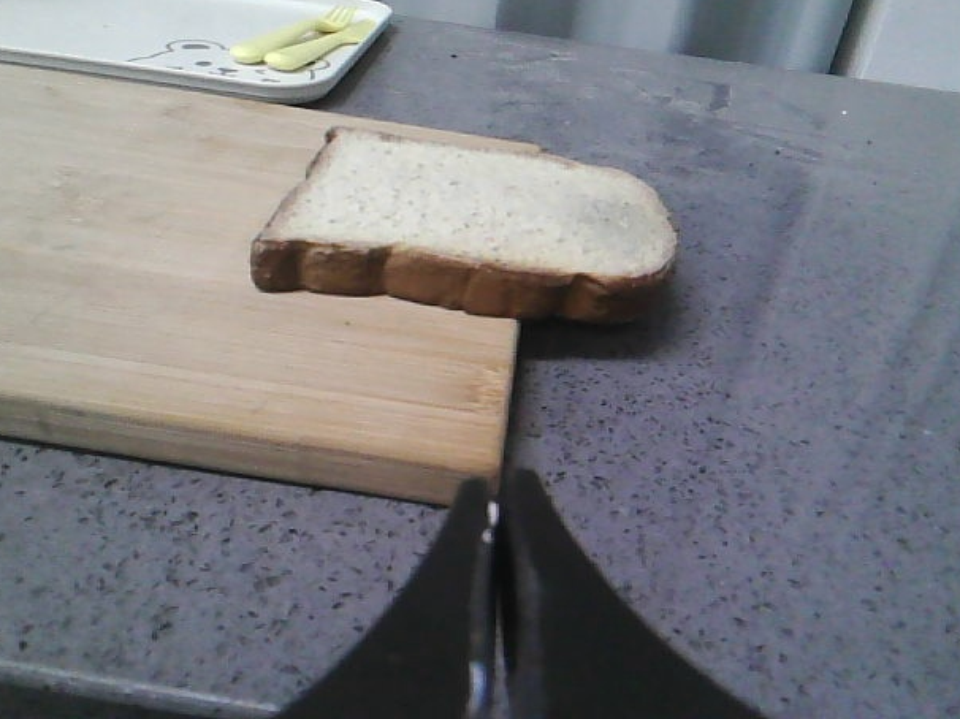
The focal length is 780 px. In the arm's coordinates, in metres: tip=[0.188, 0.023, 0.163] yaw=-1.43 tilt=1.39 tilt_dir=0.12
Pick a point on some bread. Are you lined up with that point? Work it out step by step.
Bread: pixel (471, 225)
Spot straight below the gripper: below the image
Error right in the image ≈ -0.008 m
Error up in the image ≈ 0.162 m
Image right, in the arm's axes = (cos(yaw), sin(yaw)) = (cos(-1.43), sin(-1.43)) = (0.140, -0.990)
Image up, in the arm's axes = (-sin(yaw), cos(yaw)) = (0.990, 0.140)
Move = error right * image right + error up * image up = -0.008 * (0.140, -0.990) + 0.162 * (0.990, 0.140) = (0.159, 0.031) m
Goal = tip + move = (0.188, 0.023) + (0.159, 0.031) = (0.347, 0.054) m
Distance to move = sqrt(0.159^2 + 0.031^2) = 0.162 m
Lined up (within 0.02 m)? 0.162 >= 0.02, so no
